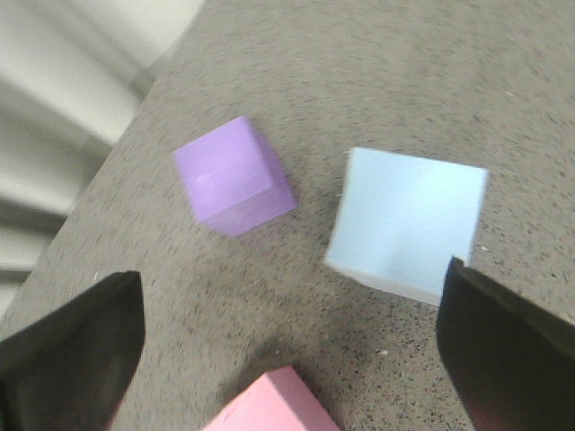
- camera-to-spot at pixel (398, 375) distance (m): 0.289
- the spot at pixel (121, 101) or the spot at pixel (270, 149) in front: spot at pixel (270, 149)
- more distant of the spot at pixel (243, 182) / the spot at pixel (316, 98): spot at pixel (316, 98)
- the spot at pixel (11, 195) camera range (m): 0.371
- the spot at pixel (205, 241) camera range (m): 0.354
